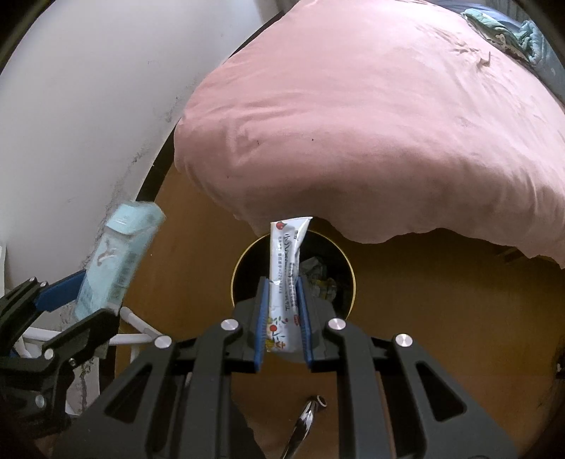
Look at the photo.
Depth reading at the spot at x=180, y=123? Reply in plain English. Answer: The distance from the camera to the spot at x=180, y=123 is 388 mm.
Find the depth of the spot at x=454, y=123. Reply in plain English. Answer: The camera depth at the spot at x=454, y=123 is 256 mm.
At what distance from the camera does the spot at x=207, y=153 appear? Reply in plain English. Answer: The distance from the camera to the spot at x=207, y=153 is 356 mm.
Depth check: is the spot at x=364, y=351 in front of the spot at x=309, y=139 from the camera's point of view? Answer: yes
